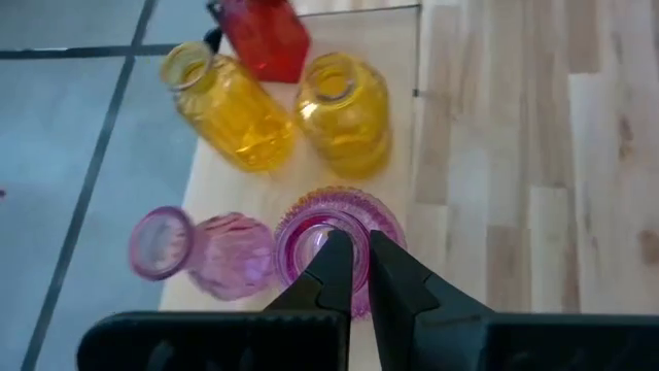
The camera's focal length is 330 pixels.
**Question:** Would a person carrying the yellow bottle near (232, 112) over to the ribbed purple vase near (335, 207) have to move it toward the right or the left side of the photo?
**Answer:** Right

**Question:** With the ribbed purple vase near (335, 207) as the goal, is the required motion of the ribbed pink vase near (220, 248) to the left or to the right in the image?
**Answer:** Right

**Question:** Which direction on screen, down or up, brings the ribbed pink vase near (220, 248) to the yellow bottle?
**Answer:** Up

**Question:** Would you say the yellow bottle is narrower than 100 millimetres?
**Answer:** Yep

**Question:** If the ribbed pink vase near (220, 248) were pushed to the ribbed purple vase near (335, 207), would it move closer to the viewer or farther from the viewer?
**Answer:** Closer

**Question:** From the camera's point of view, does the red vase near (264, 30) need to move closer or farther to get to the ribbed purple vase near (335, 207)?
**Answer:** Closer

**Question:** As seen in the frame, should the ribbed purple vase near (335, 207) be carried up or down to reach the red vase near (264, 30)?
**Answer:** Up

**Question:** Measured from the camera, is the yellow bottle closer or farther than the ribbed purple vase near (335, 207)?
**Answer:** Farther

